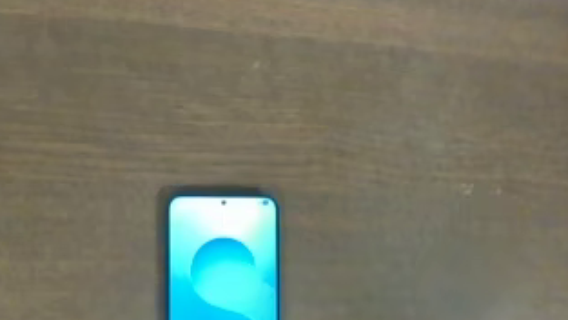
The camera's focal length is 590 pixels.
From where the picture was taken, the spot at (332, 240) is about 42.3 centimeters away.
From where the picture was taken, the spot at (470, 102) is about 48.1 centimeters away.
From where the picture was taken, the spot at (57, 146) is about 36.2 centimeters away.
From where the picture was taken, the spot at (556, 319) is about 48.2 centimeters away.
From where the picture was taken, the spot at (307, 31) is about 43.9 centimeters away.
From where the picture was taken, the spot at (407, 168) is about 45.3 centimeters away.
